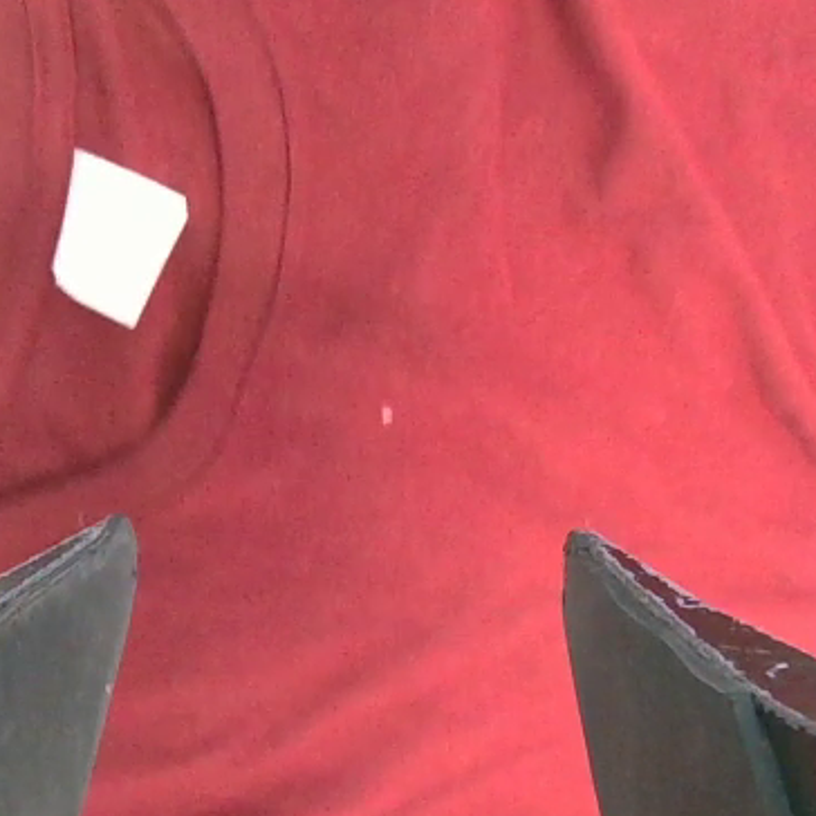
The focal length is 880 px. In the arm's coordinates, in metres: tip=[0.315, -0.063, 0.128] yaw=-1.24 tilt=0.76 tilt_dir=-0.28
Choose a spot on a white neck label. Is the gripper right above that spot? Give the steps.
White neck label: at (126, 218)
Spot straight below the gripper: (174, 409)
Offset right in the picture ≈ -0.009 m
Offset up in the picture ≈ 0.052 m
Picture right, in the arm's axes = (cos(yaw), sin(yaw)) = (cos(-1.24), sin(-1.24)) = (0.325, -0.946)
Picture up, in the arm's axes = (-sin(yaw), cos(yaw)) = (0.946, 0.325)
Move = offset right * picture right + offset up * picture up = -0.009 * (0.325, -0.946) + 0.052 * (0.946, 0.325) = (0.046, 0.025) m
Target = tip + move = (0.315, -0.063) + (0.046, 0.025) = (0.361, -0.038) m
Distance to move = sqrt(0.046^2 + 0.025^2) = 0.052 m
Lined up (within 0.02 m)? 0.052 >= 0.02, so no
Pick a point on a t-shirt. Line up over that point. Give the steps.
T-shirt: at (660, 225)
Spot straight below the gripper: (174, 409)
Offset right in the picture ≈ 0.176 m
Offset up in the picture ≈ 0.047 m
Picture right, in the arm's axes = (cos(yaw), sin(yaw)) = (cos(-1.24), sin(-1.24)) = (0.325, -0.946)
Picture up, in the arm's axes = (-sin(yaw), cos(yaw)) = (0.946, 0.325)
Move = offset right * picture right + offset up * picture up = 0.176 * (0.325, -0.946) + 0.047 * (0.946, 0.325) = (0.102, -0.151) m
Target = tip + move = (0.315, -0.063) + (0.102, -0.151) = (0.417, -0.214) m
Distance to move = sqrt(0.102^2 + (-0.151)^2) = 0.182 m
Already lined up (within 0.02 m)? 0.182 >= 0.02, so no
